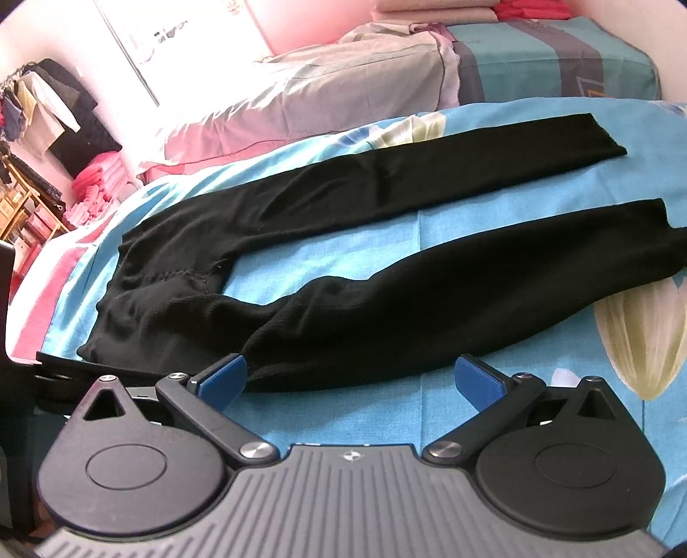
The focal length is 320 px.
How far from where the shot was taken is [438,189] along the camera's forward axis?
0.34m

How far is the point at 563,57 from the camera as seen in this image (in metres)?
0.57

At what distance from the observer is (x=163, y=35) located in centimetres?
137.9

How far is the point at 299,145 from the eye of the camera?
48.7 cm

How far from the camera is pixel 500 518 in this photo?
3.8 cm

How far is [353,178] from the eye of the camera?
403mm

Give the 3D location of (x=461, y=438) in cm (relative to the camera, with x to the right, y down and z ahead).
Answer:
(2.4, 3.4, 6.1)

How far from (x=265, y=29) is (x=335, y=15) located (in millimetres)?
357

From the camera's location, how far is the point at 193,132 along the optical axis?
0.88m

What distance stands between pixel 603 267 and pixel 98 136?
243.7cm

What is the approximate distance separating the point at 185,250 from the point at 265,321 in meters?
0.22

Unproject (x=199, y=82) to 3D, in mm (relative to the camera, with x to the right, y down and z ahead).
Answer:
(-683, -890, 1119)

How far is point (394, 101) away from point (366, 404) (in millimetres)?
783

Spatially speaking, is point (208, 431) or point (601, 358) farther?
point (601, 358)

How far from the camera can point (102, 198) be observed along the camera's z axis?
1.56m

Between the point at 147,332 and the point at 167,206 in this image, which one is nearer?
the point at 147,332

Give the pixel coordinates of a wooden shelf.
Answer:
(26, 206)
